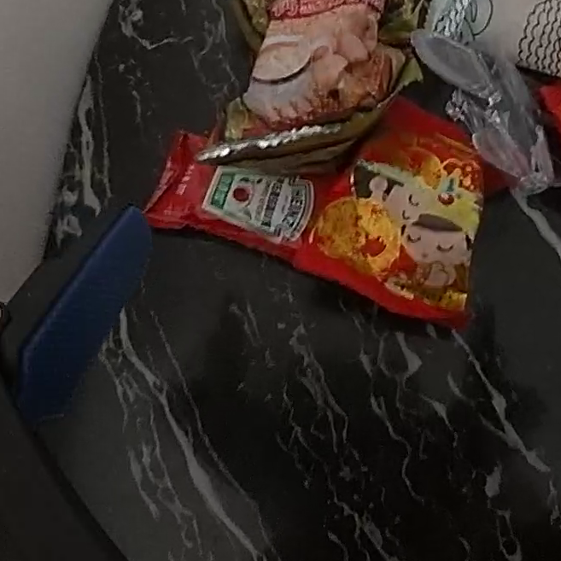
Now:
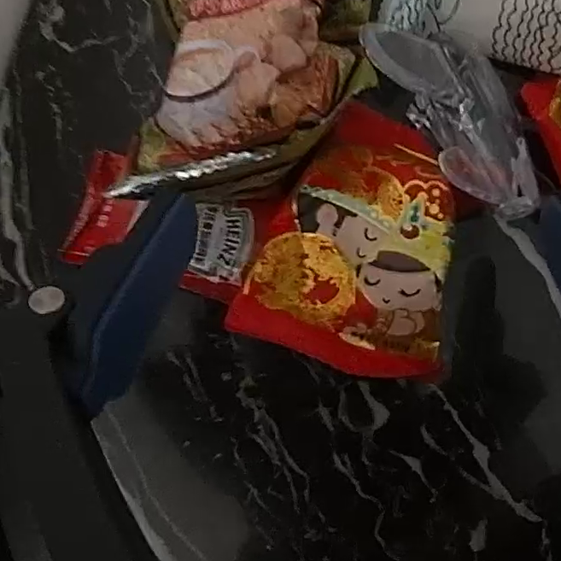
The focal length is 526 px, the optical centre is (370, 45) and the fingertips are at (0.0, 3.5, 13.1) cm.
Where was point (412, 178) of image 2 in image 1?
[449, 157]
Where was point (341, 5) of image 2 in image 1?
[395, 14]
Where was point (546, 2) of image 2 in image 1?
out of view
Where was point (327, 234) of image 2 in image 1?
[378, 199]
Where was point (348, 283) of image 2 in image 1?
[394, 240]
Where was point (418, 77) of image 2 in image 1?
[458, 74]
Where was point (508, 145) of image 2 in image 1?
[529, 134]
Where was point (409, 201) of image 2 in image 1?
[446, 175]
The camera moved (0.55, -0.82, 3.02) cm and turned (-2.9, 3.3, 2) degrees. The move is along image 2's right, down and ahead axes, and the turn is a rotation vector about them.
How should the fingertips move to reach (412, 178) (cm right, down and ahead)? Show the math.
Same point in image 1: (449, 157)
Lens distortion: small
With the camera's turn undone = (449, 157) rotated by (2.9, -3.3, -2) degrees = (421, 127)
Parallax in y = 127 - 178 = -51 px
Pixels from centre = 127 - 45 = 82 px
Depth = (focal length * move down - pixels from centre * move ahead) / parallax = (526 * (-0.82) - 82 * 3.02) / (-51) = (-431.32 - 247.64) / (-51) = -678.96 / (-51) = 13.3 cm
Right of the camera = (x - centre x) * depth / focal length = (412 - 370) * 13.3 / 526 = 1.1 cm
Down from the camera = (y - centre y) * depth / focal length = (178 - 45) * 13.3 / 526 = 3.4 cm
Offset = (right, down, depth) - fingertips = (1.1, 3.4, 13.3) - (0.0, 3.5, 13.1) = (1.1, -0.1, 0.2) cm
Between the fingers? yes
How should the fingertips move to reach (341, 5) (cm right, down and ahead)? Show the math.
Same point in image 1: (395, 14)
Lens distortion: small
With the camera's turn undone = (395, 14) rotated by (2.9, -3.3, -2) degrees = (363, -13)
Parallax in x = 363 - 341 = 22 px
Pixels from centre = 363 - 370 = -7 px
Depth = (focal length * move right - pixels from centre * move ahead) / parallax = (526 * 0.55 - (-7) * 3.02) / 22 = (289.3 - (-21.14)) / 22 = 310.44 / 22 = 14.1 cm
Right of the camera = (x - centre x) * depth / focal length = (341 - 370) * 14.1 / 526 = -0.8 cm
Down from the camera = (y - centre y) * depth / focal length = (5 - 45) * 14.1 / 526 = -1.1 cm
Offset = (right, down, depth) - fingertips = (-0.8, -1.1, 14.1) - (0.0, 3.5, 13.1) = (-0.8, -4.6, 1.0) cm
Between the fingers? no
